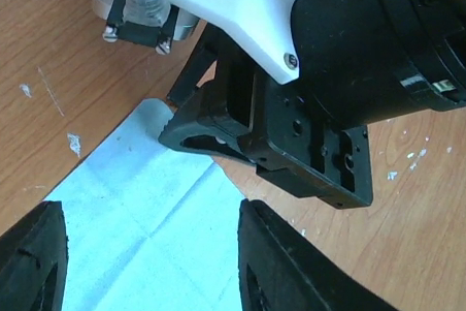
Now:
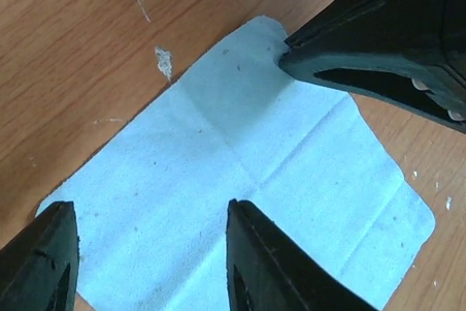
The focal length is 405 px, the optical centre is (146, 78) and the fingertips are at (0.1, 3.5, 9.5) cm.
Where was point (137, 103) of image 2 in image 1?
[55, 173]
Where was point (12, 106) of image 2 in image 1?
out of view
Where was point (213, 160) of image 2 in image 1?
[113, 218]
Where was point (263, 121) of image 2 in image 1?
[150, 186]
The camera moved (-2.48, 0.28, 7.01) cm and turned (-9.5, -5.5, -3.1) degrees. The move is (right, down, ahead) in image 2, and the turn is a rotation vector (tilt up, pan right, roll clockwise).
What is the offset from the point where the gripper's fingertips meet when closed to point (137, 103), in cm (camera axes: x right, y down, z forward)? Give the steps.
Match in image 1: (55, 173)
Lens distortion: small
Corrected for the turn = (55, 173) rotated by (9.5, 5.5, 3.1) degrees = (94, 99)
Parallax in x = 94 − 137 = -43 px
Pixels from centre = 94 − 146 = -52 px
Depth = (focal length × move right − pixels from centre × move ahead) / parallax = (405 × (-2.48) − (-52) × 7.01) / (-43) = (-1004.4 − (-364.52)) / (-43) = -639.88 / (-43) = 14.9 cm
Right of the camera = (x − centre x) × depth / focal length = (137 − 146) × 14.9 / 405 = -0.3 cm
Down from the camera = (y − centre y) × depth / focal length = (103 − 78) × 14.9 / 405 = 0.9 cm
From the fingertips = (right, down, depth) − fingertips = (-0.3, 0.9, 14.9) − (0.1, 3.5, 9.5) = (-0.4, -2.6, 5.4) cm
Is that point where the fingertips would close? no
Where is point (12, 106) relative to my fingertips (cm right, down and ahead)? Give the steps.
Match in image 1: out of view, so can't triangulate
Depth ≈ 13.2 cm
Right of the camera = (x − centre x) × depth / focal length = (12 − 146) × 13.2 / 405 = -4.4 cm
Down from the camera = (y − centre y) × depth / focal length = (106 − 78) × 13.2 / 405 = 0.9 cm
From the fingertips = (right, down, depth) − fingertips = (-4.4, 0.9, 13.2) − (0.1, 3.5, 9.5) = (-4.5, -2.6, 3.7) cm
Is that point where the fingertips would close? no
